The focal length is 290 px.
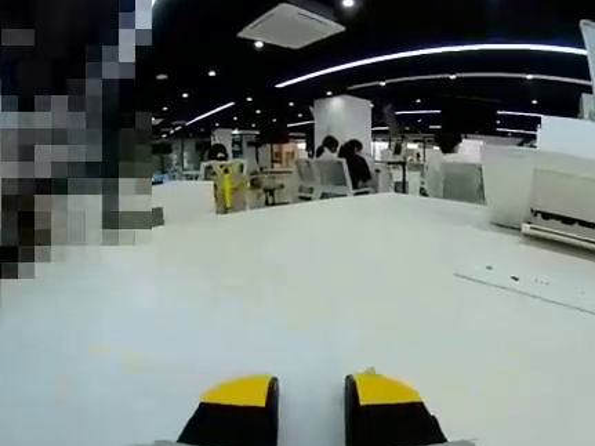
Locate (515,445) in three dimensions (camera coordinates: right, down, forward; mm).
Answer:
(84, 84, 62)

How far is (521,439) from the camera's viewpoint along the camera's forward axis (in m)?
0.06

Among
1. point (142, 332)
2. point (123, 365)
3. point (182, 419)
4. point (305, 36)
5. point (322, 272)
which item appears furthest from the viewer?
point (305, 36)

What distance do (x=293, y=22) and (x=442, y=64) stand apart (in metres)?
2.95

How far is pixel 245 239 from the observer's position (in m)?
0.38

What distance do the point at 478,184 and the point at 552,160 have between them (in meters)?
1.81

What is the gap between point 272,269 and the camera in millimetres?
272

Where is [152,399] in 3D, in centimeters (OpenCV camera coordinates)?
(-6.8, 7.9, 10.2)

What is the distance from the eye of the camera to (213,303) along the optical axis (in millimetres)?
203

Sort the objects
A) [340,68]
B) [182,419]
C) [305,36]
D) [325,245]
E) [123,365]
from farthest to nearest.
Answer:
1. [340,68]
2. [305,36]
3. [325,245]
4. [123,365]
5. [182,419]

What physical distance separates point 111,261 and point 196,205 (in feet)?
5.53

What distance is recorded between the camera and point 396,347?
14.3 centimetres

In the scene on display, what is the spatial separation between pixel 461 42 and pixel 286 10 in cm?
232.7

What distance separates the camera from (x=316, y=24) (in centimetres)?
270.0

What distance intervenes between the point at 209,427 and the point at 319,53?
4931mm

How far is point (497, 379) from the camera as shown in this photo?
10.2cm

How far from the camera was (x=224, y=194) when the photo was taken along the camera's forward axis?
242.2 cm

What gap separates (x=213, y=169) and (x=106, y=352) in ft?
7.85

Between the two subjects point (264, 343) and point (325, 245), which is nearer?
point (264, 343)

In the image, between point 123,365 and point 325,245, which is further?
point 325,245

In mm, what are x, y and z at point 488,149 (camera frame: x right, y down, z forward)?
(321, -132, 407)

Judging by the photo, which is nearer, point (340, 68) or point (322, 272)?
point (322, 272)

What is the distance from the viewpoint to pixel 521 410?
7.8 centimetres
